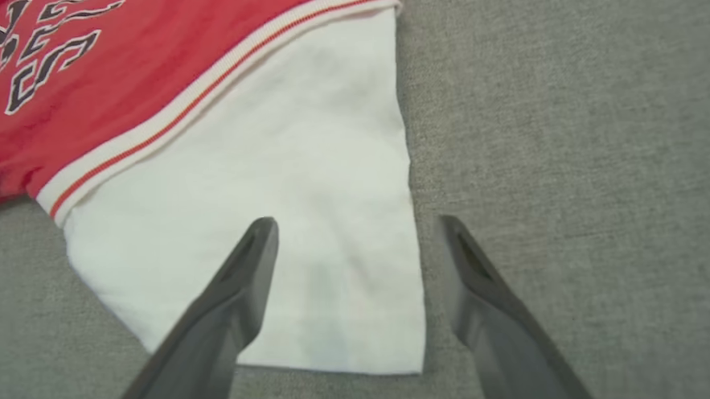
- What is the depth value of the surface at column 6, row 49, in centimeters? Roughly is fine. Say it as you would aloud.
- Twenty-three centimetres
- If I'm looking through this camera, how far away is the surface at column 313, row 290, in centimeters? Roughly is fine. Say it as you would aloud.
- Twelve centimetres
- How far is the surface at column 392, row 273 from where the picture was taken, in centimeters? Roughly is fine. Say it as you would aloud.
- Twelve centimetres
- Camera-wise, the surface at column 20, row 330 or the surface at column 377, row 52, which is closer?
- The surface at column 377, row 52
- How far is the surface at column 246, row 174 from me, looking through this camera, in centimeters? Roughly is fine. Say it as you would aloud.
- Fourteen centimetres
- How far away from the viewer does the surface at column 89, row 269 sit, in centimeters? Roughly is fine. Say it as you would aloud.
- Fourteen centimetres
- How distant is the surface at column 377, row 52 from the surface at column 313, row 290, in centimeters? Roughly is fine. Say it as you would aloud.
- Eight centimetres
